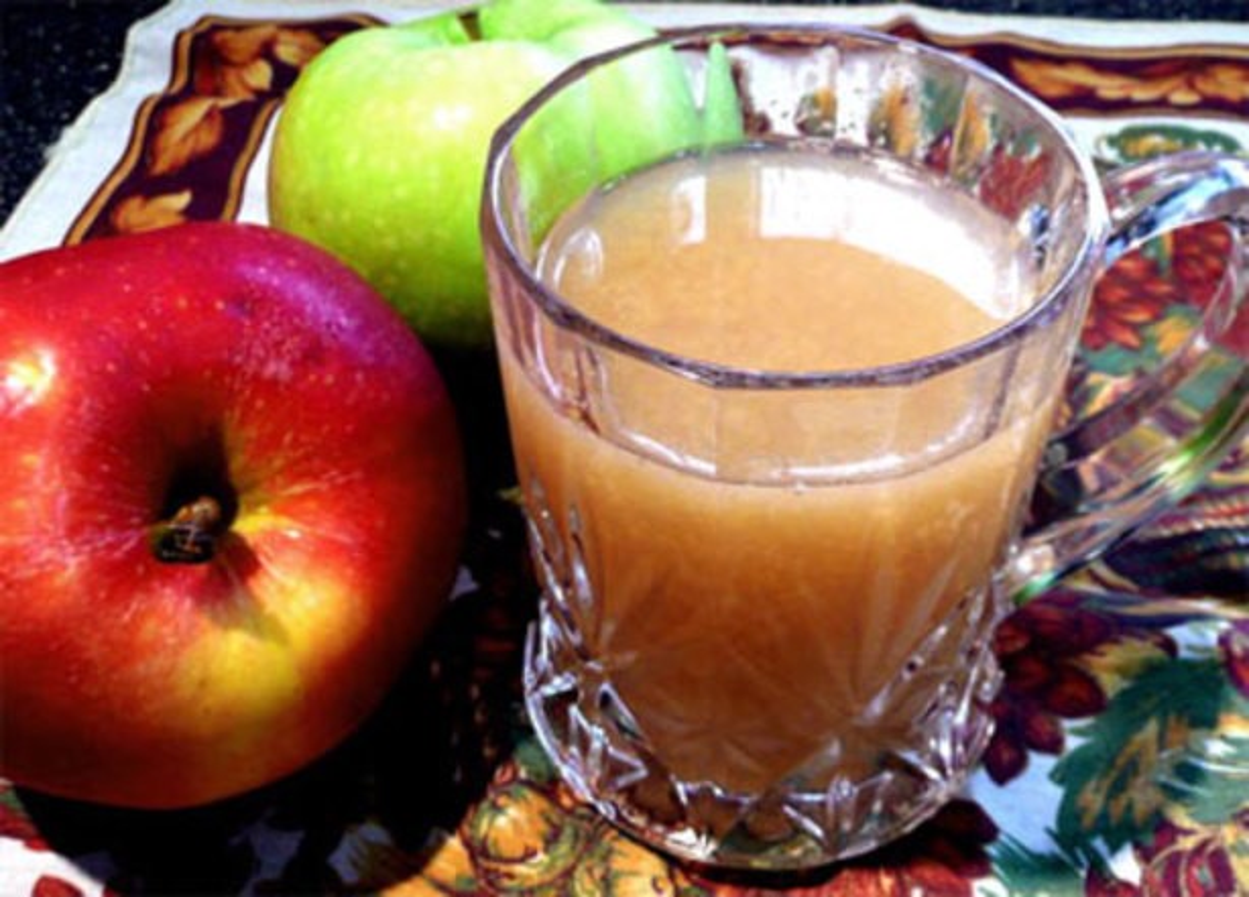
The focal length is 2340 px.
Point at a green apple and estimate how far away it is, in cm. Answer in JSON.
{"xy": [403, 163], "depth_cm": 41.6}
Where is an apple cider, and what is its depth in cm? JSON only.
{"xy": [776, 489], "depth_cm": 33.8}
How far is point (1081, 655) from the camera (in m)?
0.412
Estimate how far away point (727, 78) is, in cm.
40.7
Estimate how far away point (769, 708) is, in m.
0.376
